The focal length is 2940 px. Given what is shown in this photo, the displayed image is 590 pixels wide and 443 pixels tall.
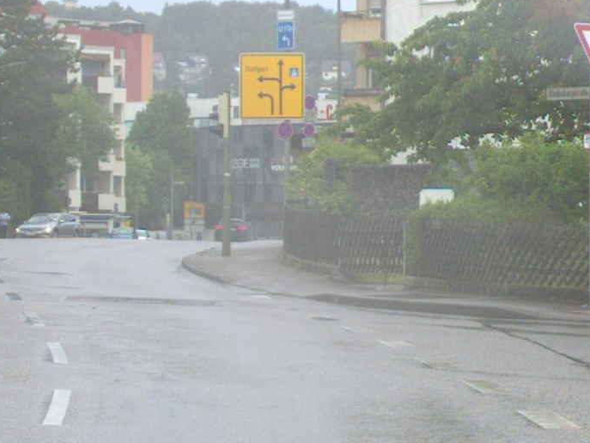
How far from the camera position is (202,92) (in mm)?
67365

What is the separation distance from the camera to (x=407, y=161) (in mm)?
57716

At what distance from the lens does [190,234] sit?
67333 millimetres

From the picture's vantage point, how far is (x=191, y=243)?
221 ft

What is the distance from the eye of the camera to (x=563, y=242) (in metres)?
40.5

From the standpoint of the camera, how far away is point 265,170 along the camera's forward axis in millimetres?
67407

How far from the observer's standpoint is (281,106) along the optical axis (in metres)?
67.3

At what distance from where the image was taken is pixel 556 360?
25.2 metres

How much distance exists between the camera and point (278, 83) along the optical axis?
67.3 m

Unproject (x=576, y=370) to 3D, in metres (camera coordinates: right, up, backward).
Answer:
(2.32, -1.21, -24.10)
